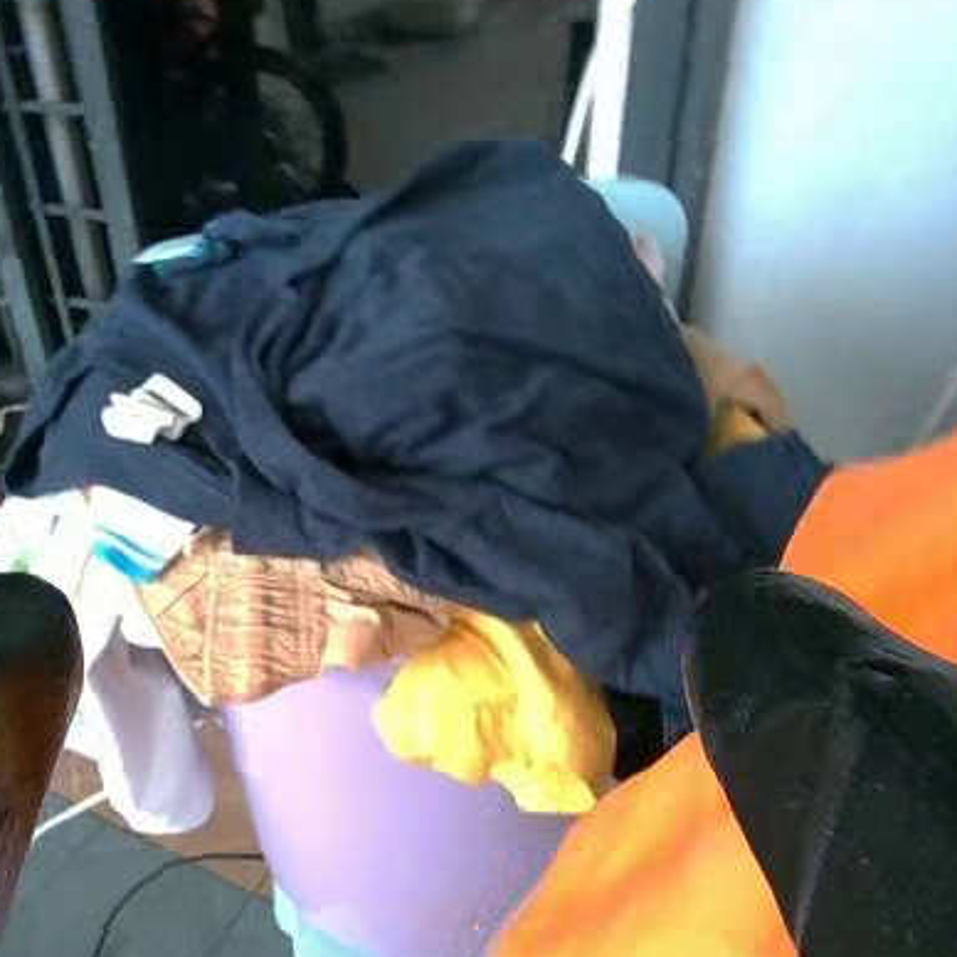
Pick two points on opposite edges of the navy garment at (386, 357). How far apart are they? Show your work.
Real span ≈ 27.7 cm
Edges: (137, 268), (697, 468)
Apparent span = √((697 − 137)² + (468 − 268)²) = 595 px
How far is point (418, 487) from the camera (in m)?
0.379
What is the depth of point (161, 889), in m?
0.981
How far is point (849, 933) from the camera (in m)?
0.076
